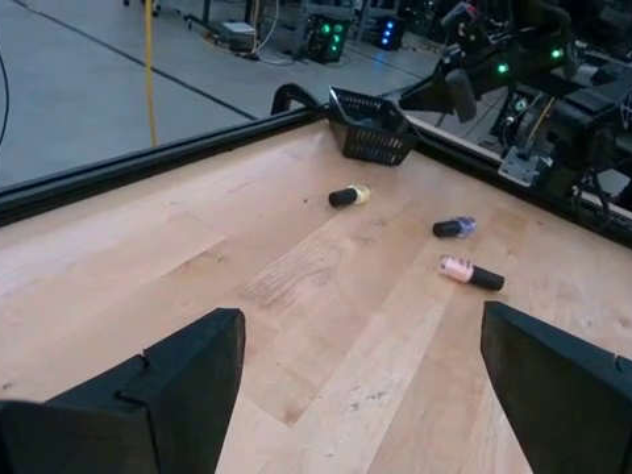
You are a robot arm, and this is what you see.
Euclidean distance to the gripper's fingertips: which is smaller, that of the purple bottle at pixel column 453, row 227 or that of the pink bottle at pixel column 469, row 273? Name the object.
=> pink bottle
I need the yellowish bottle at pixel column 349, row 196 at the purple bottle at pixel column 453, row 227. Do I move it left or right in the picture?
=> right
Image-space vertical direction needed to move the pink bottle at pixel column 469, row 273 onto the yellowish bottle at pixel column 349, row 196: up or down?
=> up
